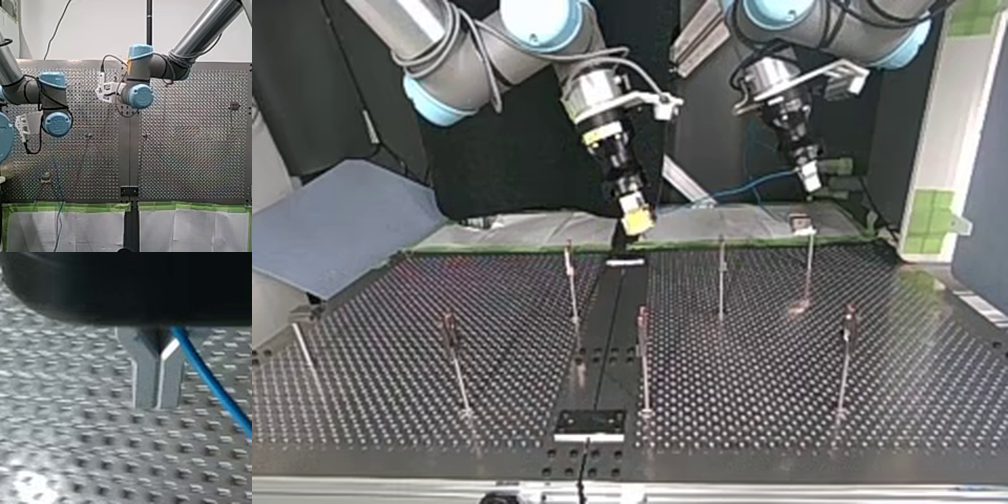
| the spot at pixel x=95, y=402 depth estimate | 46cm |
| viewer distance to the perforated table at x=41, y=429 | 46cm |
| the spot at pixel x=249, y=411 z distance from camera | 44cm |
| distance camera to the spot at pixel x=125, y=464 | 43cm |
| measured depth of the spot at pixel x=59, y=417 | 46cm |
| Distance (the perforated table at x=41, y=429, the spot at pixel x=251, y=367) | 18cm |
